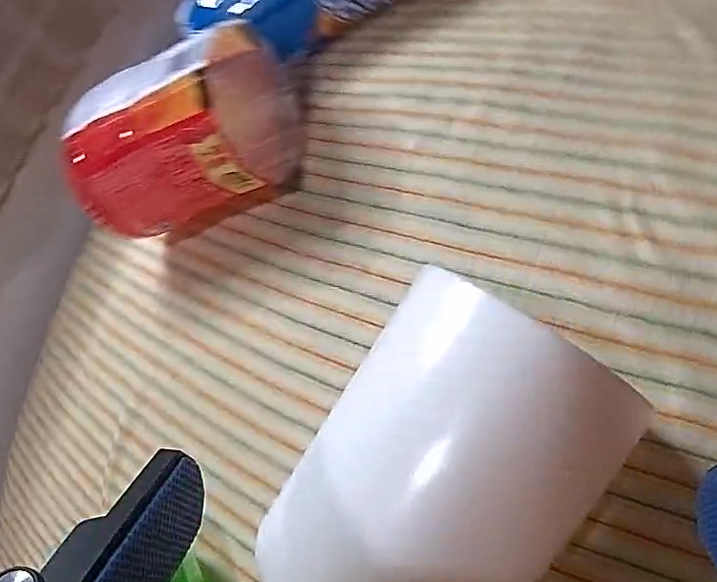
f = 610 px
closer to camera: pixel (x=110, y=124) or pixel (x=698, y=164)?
Pixel (x=698, y=164).
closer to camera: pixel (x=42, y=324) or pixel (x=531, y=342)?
Pixel (x=531, y=342).
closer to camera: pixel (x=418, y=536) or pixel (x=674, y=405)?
Pixel (x=418, y=536).
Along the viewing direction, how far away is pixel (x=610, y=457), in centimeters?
Close to 12.4 cm.
